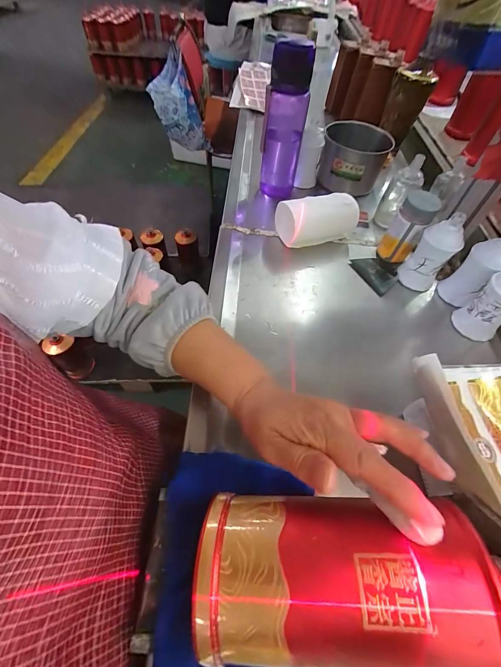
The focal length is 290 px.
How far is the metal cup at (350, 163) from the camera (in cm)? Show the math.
Edges: (362, 122), (347, 194)
True span ≈ 15.7 cm
Apparent span = √((362 − 347)² + (194 − 122)²) = 74 px
Distance = focal length × true span ÷ apparent span = 290 × 15.7 ÷ 74 = 61.5 cm
